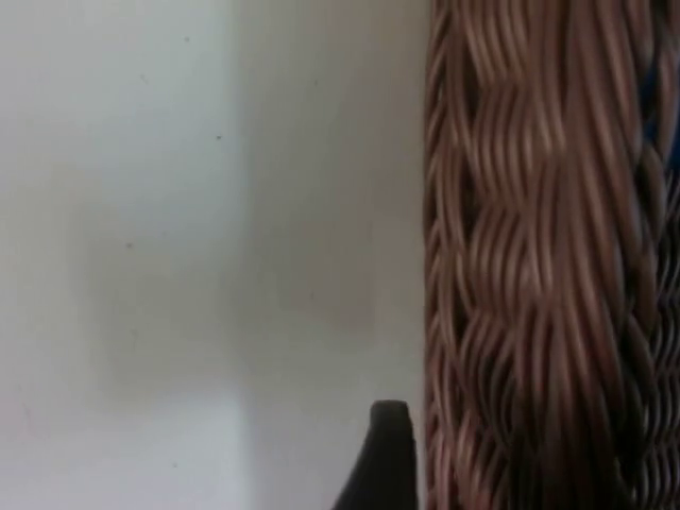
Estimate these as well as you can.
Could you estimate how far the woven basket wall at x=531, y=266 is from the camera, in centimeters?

10 cm

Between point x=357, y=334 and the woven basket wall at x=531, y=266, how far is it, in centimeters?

7 cm

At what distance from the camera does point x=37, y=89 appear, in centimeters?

12 cm

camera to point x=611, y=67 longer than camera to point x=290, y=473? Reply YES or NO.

NO

